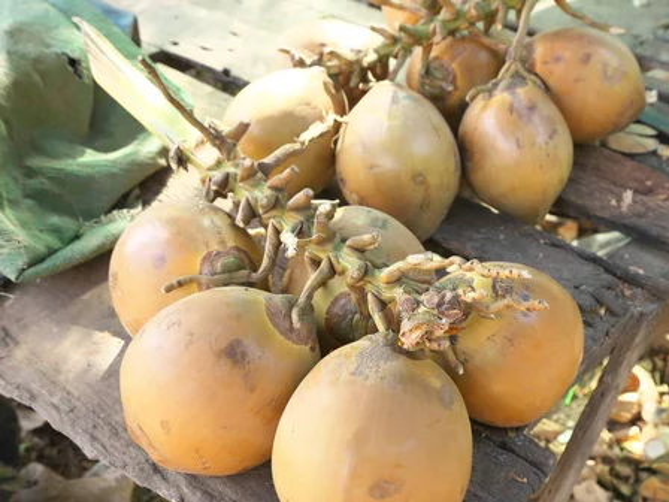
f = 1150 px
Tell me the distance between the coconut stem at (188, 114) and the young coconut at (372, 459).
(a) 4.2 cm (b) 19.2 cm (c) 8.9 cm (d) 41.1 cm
(d) 41.1 cm
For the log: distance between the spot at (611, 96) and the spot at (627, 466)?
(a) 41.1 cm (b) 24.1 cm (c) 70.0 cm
(c) 70.0 cm
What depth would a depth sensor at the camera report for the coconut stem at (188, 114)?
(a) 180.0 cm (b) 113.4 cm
(b) 113.4 cm
